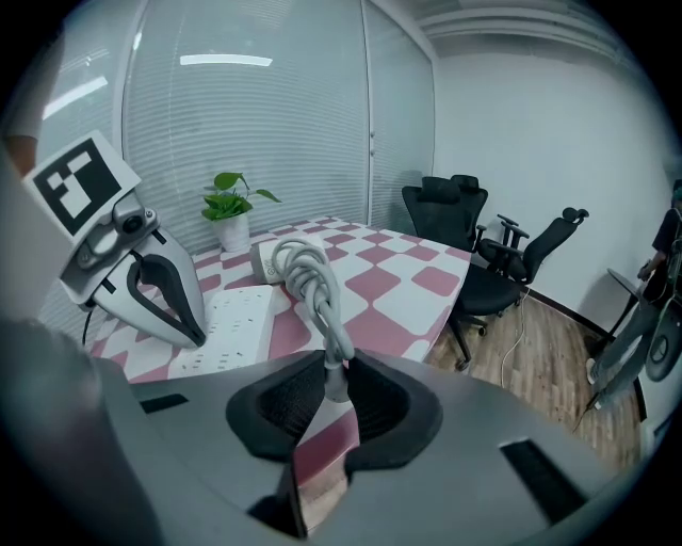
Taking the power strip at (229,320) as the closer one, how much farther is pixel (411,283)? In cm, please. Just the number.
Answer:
10.0
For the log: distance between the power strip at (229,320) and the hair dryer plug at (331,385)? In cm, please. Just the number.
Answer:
13.0
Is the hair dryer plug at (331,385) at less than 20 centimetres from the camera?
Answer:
Yep.
